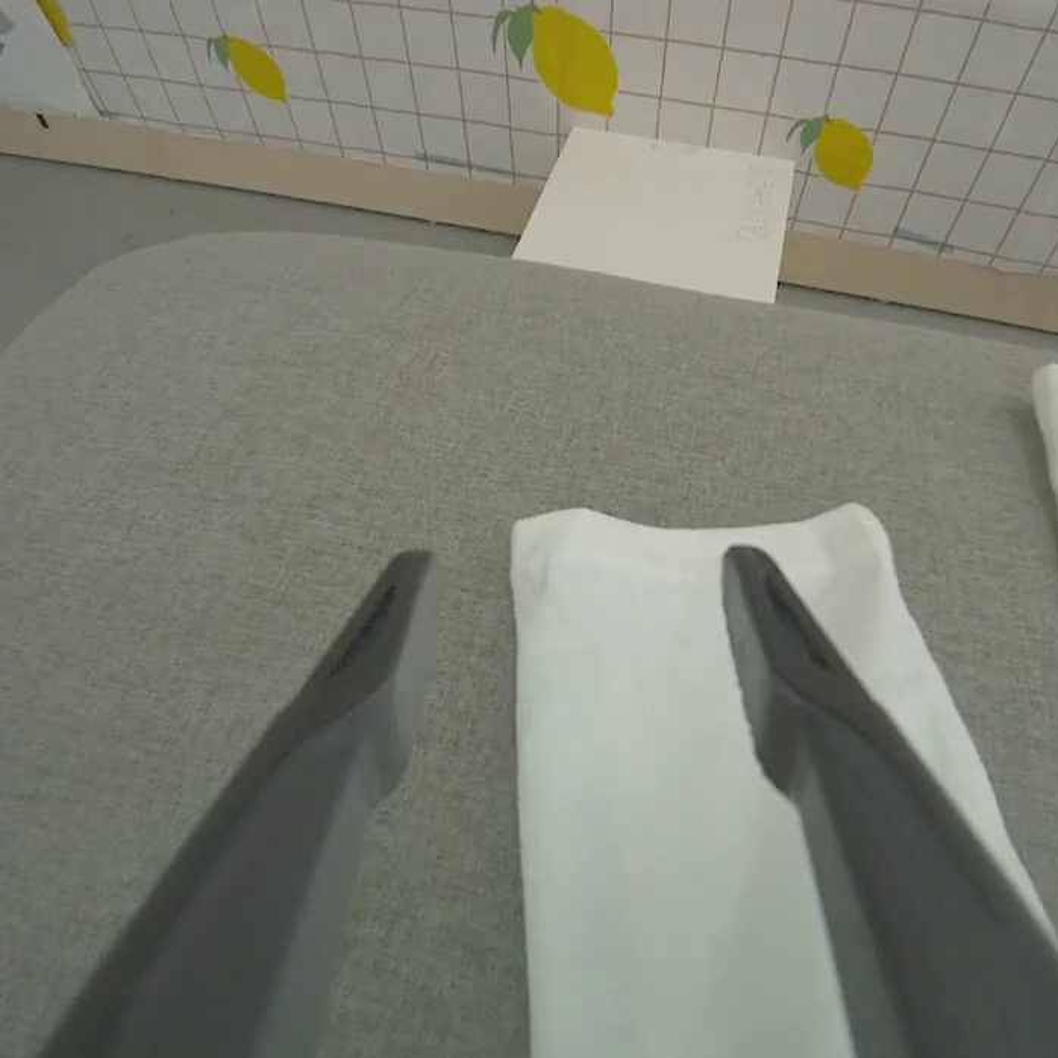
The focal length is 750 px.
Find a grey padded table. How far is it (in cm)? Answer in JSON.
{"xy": [117, 529], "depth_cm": 22.8}
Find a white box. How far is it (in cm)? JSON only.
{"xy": [666, 211], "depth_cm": 66.9}
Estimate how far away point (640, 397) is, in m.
0.26
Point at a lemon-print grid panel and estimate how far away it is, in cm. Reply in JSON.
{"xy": [952, 106], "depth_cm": 63.2}
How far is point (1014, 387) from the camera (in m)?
0.26
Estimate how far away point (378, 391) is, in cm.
26.0
